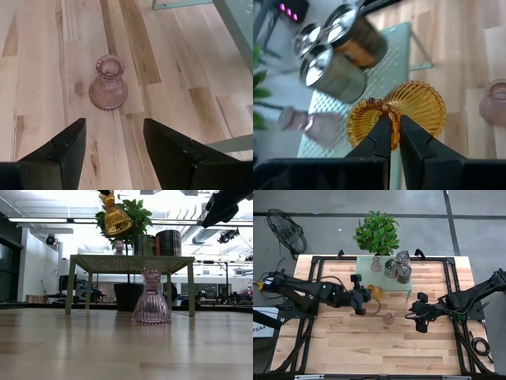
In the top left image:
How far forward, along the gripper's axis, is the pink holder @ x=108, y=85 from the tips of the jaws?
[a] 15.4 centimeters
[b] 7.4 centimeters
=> [a]
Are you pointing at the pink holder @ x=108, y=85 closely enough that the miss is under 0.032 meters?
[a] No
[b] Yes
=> [b]
